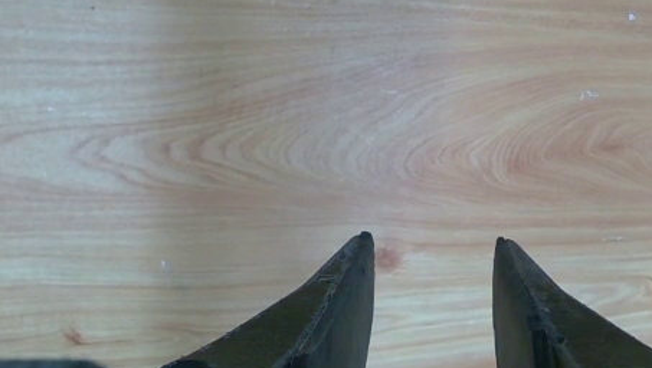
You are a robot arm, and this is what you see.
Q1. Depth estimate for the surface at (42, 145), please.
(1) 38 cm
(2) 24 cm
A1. (2)

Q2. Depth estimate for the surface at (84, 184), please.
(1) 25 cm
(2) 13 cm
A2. (1)

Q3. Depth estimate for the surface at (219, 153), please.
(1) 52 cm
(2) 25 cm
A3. (2)

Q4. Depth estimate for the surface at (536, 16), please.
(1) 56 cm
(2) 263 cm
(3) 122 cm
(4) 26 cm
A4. (4)

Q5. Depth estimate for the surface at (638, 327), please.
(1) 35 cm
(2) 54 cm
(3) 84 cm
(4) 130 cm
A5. (1)

